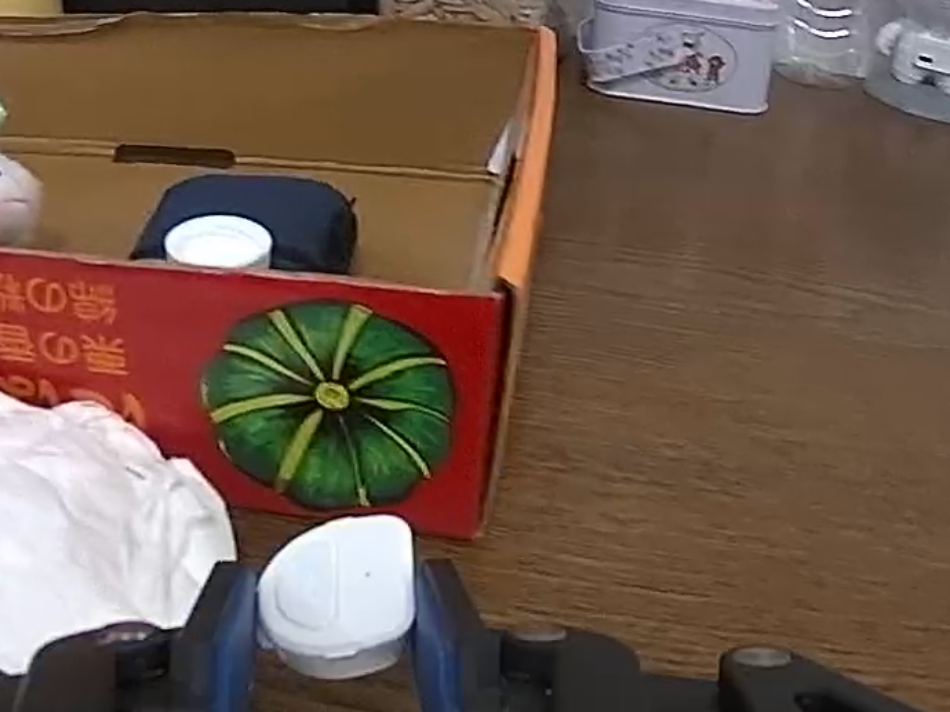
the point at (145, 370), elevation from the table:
4.3 centimetres
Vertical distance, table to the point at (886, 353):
0.0 centimetres
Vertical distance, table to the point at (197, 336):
5.4 centimetres
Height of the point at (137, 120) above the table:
2.0 centimetres
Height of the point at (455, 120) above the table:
2.9 centimetres
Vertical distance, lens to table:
17.4 centimetres
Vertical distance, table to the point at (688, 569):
0.0 centimetres
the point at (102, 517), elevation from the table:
3.0 centimetres
